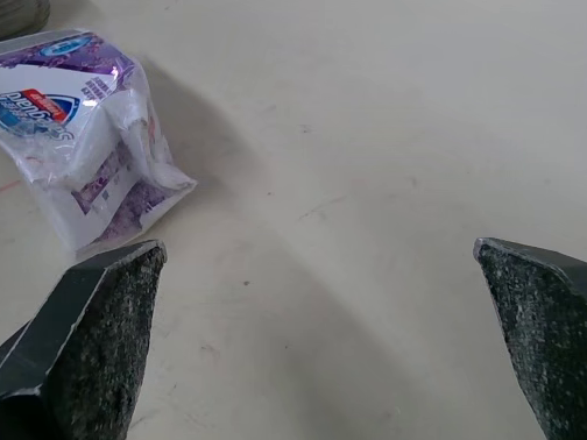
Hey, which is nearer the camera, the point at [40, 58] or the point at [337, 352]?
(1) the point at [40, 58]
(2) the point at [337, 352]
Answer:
2
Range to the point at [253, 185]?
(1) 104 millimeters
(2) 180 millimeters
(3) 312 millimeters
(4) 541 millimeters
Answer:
2
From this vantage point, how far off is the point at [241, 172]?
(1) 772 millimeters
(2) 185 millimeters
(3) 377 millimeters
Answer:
2
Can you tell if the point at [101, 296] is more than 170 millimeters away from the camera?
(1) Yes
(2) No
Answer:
2
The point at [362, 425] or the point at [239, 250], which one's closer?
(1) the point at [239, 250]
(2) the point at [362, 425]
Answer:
2
